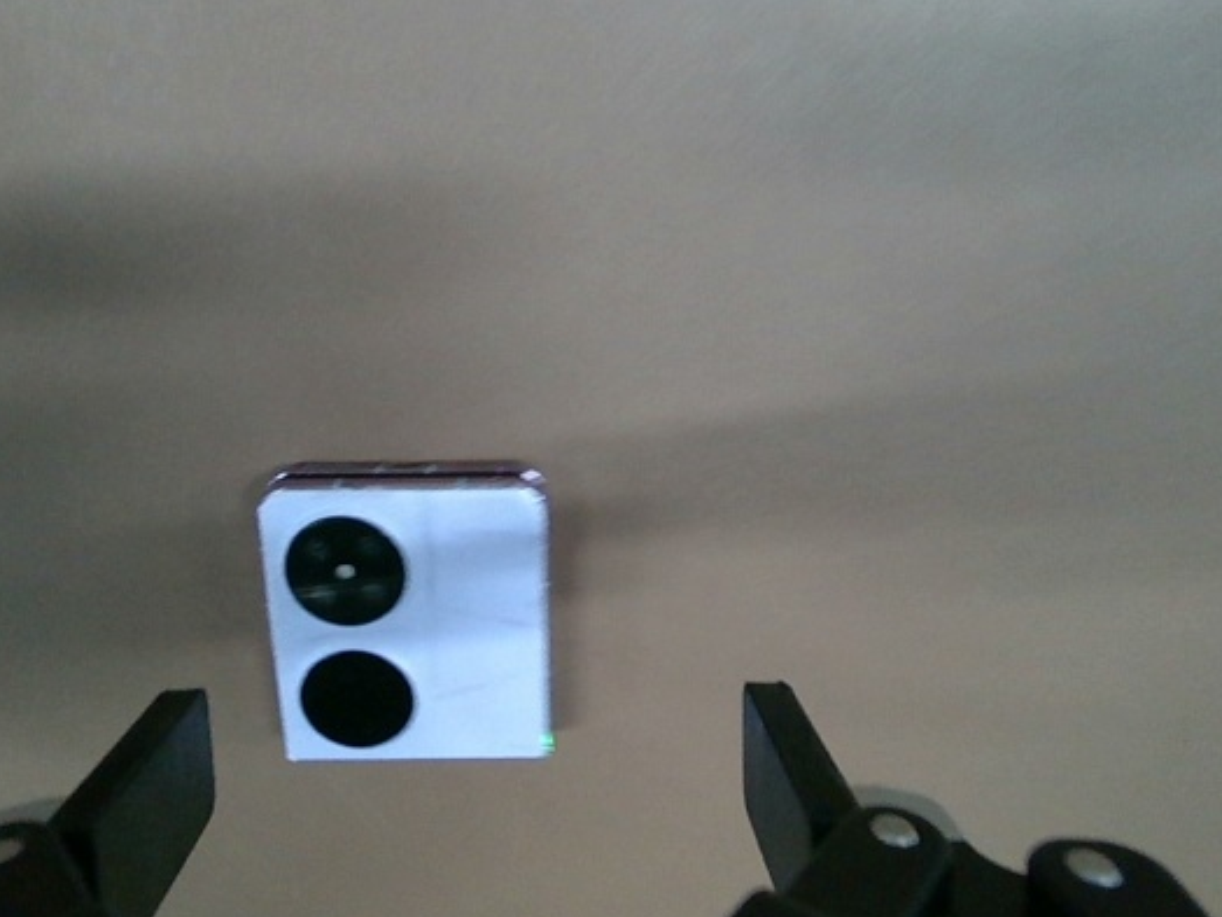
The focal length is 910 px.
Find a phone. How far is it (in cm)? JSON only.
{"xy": [404, 568], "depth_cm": 22.8}
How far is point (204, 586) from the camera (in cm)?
24.8
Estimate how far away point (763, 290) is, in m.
0.22
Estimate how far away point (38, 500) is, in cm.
23.9
